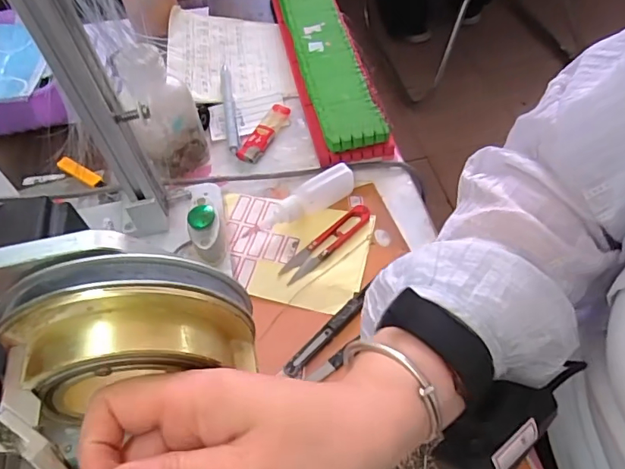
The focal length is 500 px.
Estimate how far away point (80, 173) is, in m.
0.52
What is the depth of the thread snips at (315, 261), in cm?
44.7
